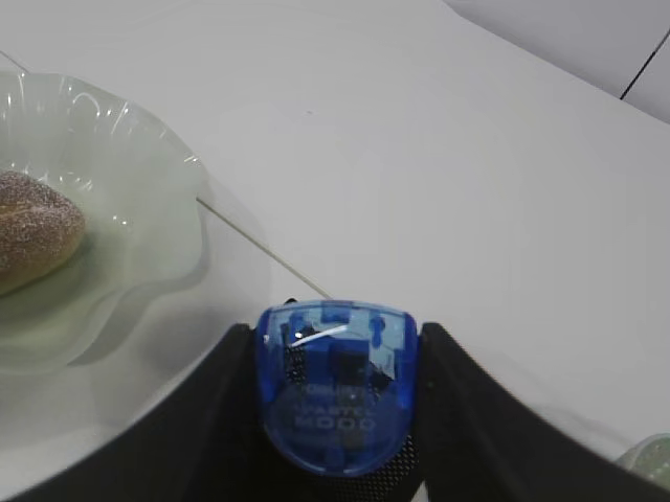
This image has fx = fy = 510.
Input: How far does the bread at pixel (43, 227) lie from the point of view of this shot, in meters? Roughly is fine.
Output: Maybe 0.25 m.
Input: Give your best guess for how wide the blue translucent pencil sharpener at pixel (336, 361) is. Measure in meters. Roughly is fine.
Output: About 0.03 m across.
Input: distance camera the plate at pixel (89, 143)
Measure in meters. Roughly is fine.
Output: About 0.33 m.
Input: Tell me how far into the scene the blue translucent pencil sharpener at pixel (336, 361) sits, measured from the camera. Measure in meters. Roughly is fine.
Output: 0.11 m from the camera.
